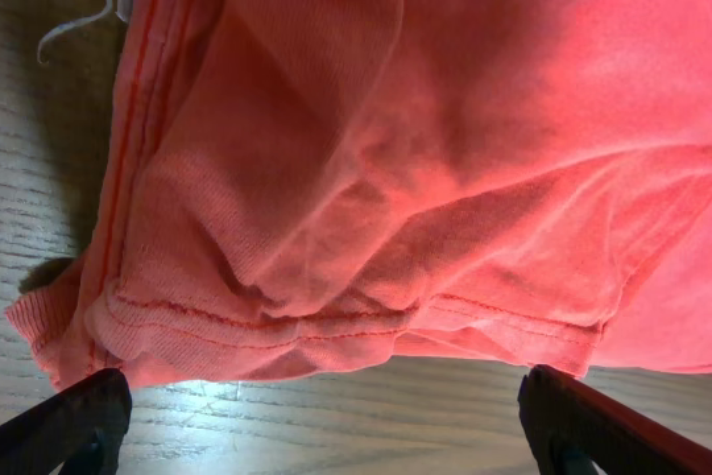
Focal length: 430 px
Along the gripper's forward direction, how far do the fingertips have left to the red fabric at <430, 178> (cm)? 4.7 cm or so.
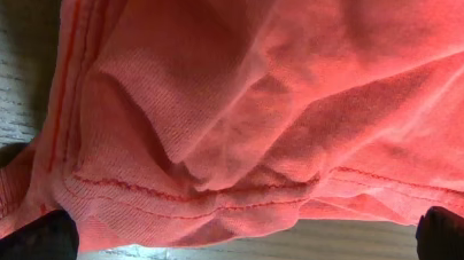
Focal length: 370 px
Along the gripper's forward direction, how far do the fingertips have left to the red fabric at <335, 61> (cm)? 5.0 cm or so.
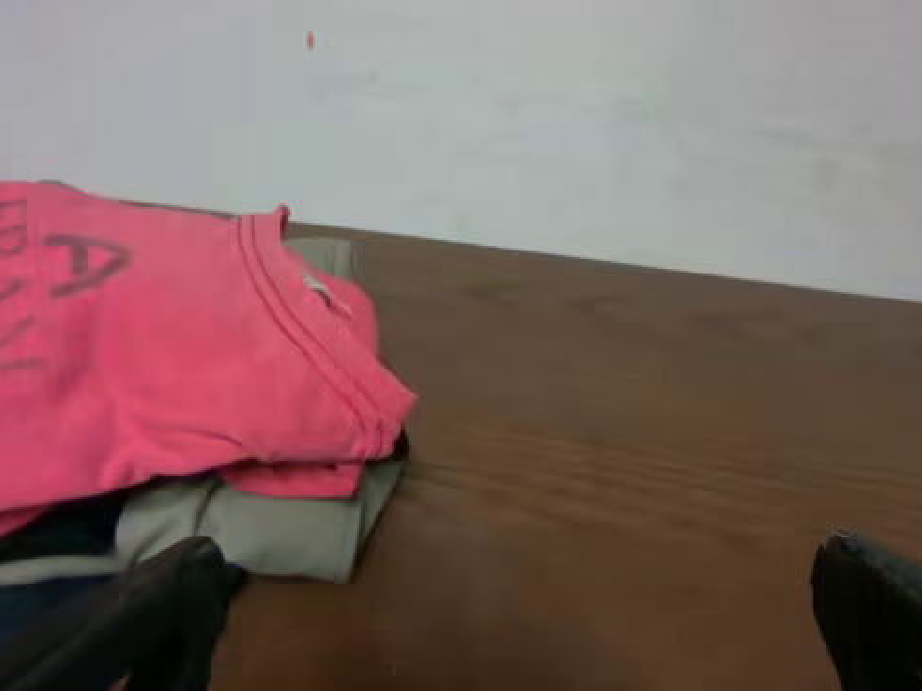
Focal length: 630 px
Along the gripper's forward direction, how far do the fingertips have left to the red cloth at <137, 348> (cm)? 14.4 cm or so.
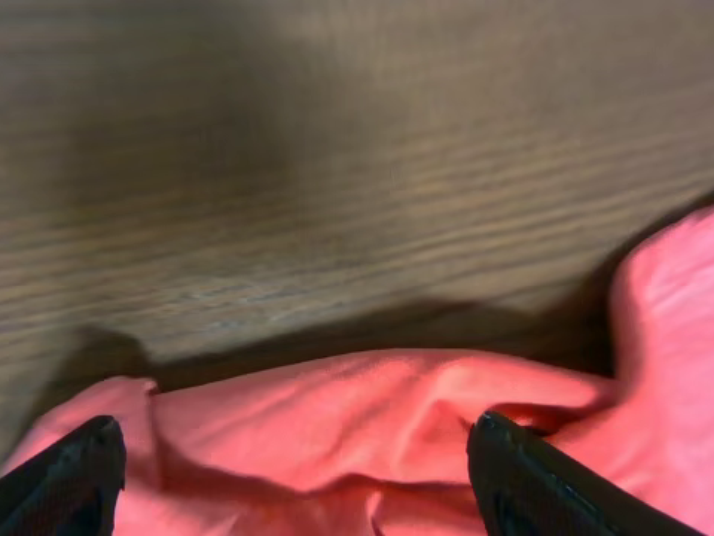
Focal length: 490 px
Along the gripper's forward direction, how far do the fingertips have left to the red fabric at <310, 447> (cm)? 5.6 cm or so.
